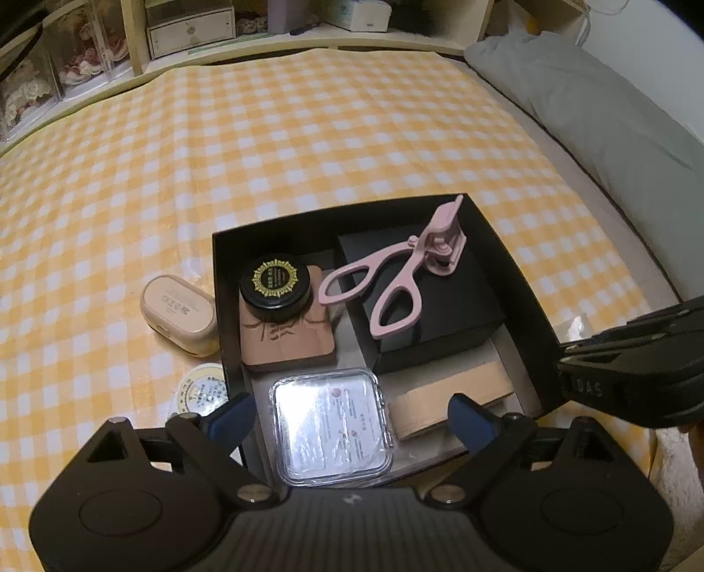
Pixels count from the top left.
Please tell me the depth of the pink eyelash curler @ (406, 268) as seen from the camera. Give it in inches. 8.1
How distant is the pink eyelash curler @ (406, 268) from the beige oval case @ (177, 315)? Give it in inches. 6.2
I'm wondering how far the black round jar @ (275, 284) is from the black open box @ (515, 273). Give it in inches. 6.5
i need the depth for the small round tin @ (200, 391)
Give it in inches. 8.1
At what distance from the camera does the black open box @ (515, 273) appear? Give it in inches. 8.2
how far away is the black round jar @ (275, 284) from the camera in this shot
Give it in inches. 8.6
